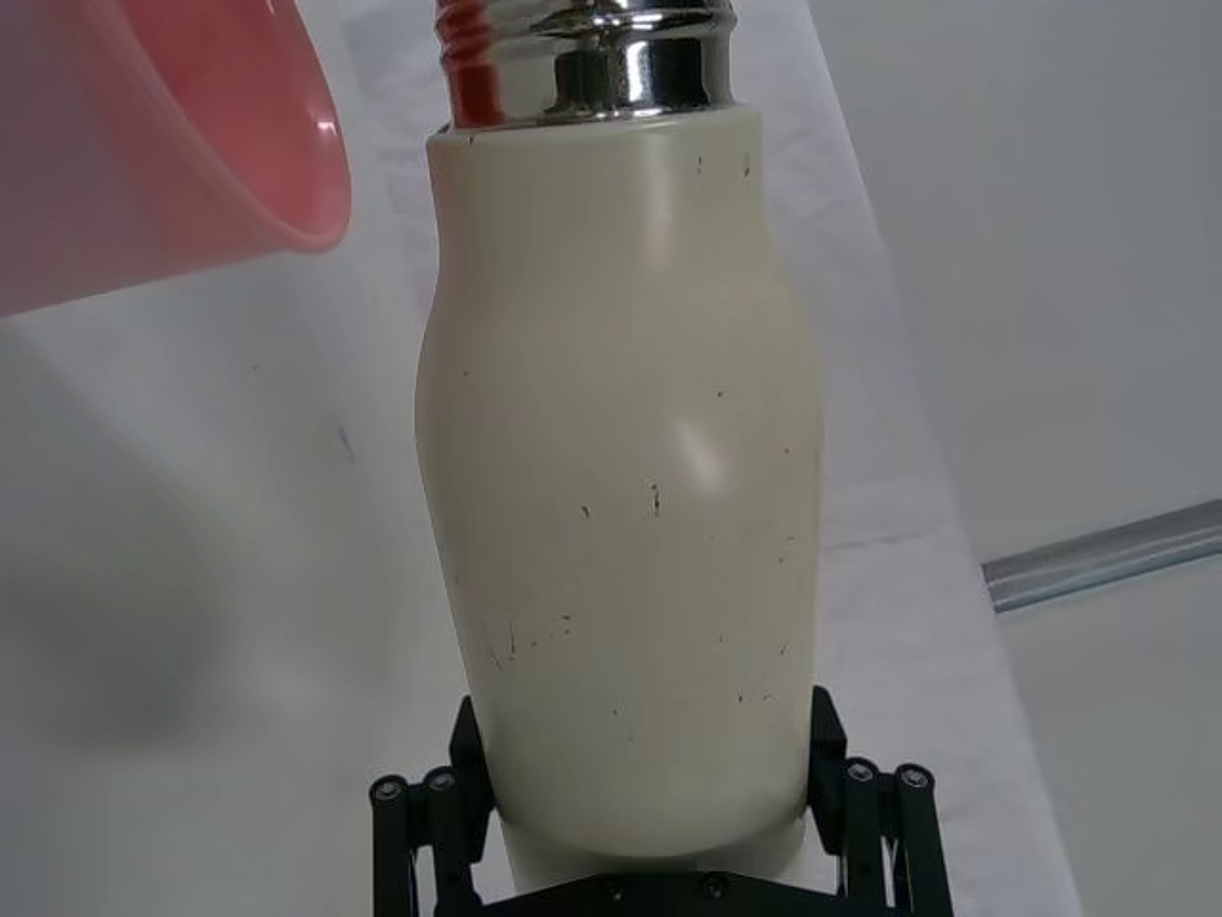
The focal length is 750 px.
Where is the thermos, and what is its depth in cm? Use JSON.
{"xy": [619, 459], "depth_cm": 10.3}
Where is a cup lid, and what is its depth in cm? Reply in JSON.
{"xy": [153, 142], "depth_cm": 8.4}
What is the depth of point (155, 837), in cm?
15.5
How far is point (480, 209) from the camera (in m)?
0.10
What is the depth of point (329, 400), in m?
0.30
